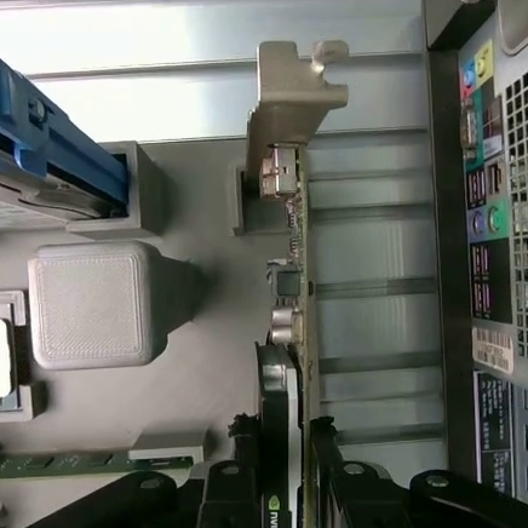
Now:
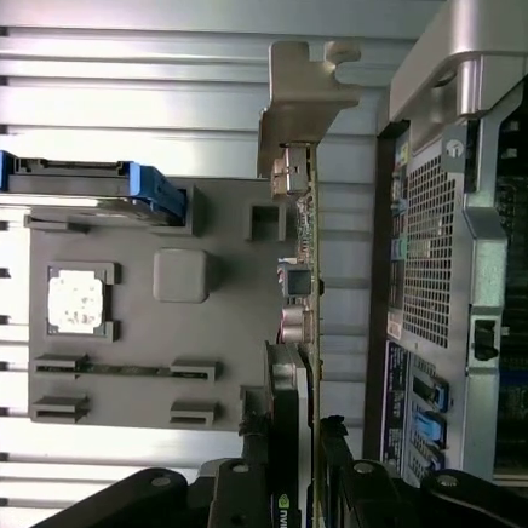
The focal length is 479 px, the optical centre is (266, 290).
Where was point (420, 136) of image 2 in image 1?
[522, 19]
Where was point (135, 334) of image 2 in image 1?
[71, 401]
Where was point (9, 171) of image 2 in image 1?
out of view
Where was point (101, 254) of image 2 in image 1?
[3, 279]
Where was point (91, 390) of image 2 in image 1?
[9, 496]
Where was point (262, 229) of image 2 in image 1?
[260, 210]
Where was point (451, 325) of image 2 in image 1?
out of view
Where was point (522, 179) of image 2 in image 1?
out of view
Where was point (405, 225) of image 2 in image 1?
[502, 180]
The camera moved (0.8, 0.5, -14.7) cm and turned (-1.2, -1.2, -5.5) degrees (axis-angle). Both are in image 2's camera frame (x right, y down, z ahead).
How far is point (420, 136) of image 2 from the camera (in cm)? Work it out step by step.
Match in image 1: (522, 19)
Lens distortion: small
With the camera's turn undone = (522, 19) rotated by (1.2, 1.2, 5.5) degrees = (564, 29)
Parallax in x = 564 - 420 = 144 px
Pixels from centre = 564 - 266 = 298 px
Depth = (focal length * move right - pixels from centre * move ahead) / parallax = (479 * 0.8 - 298 * (-14.7)) / 144 = (383.2 - (-4380.6)) / 144 = 4763.8 / 144 = 33.1 cm
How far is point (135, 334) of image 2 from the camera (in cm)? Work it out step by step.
Match in image 1: (71, 401)
Lens distortion: small
With the camera's turn undone = (71, 401) rotated by (1.2, 1.2, 5.5) degrees = (74, 371)
Parallax in x = 74 - 135 = -61 px
Pixels from centre = 74 - 266 = -192 px
Depth = (focal length * move right - pixels from centre * move ahead) / parallax = (479 * 0.8 - (-192) * (-14.7)) / (-61) = (383.2 - 2822.4) / (-61) = -2439.2 / (-61) = 40.0 cm
